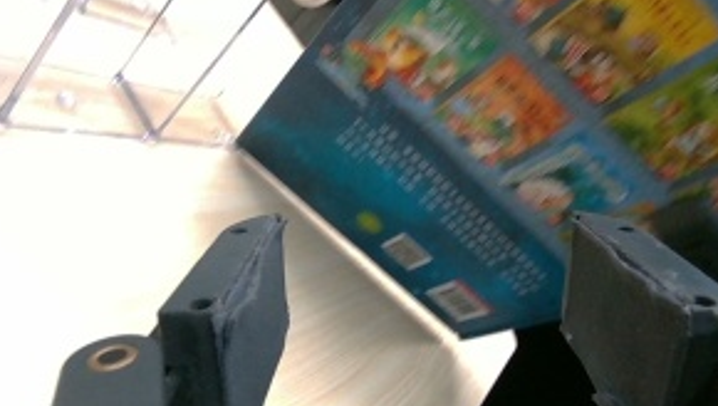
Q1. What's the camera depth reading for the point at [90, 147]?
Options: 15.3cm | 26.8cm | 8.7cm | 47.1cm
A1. 26.8cm

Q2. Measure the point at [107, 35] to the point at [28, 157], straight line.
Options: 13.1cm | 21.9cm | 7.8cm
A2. 13.1cm

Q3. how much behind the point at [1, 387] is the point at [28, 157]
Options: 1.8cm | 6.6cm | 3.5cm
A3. 6.6cm

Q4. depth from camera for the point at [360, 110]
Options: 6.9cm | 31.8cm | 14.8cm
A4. 31.8cm

